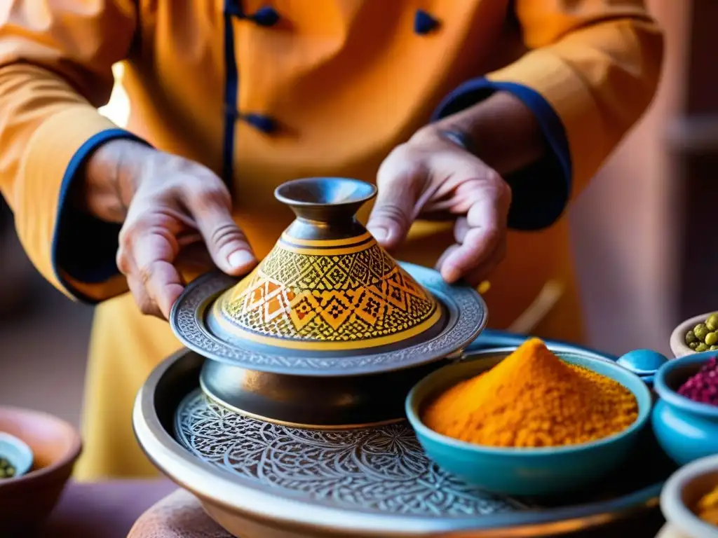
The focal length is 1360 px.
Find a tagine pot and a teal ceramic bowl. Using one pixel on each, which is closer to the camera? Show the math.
Tagine pot: pixel (325, 320), depth ≈ 104.3 cm
Teal ceramic bowl: pixel (526, 461), depth ≈ 88.7 cm
Depths: 88.7 < 104.3
Closer: teal ceramic bowl
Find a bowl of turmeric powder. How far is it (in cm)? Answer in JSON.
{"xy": [531, 418], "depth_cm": 92.5}
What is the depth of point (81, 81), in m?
1.481
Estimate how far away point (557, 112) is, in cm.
136.4
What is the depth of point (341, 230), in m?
1.077
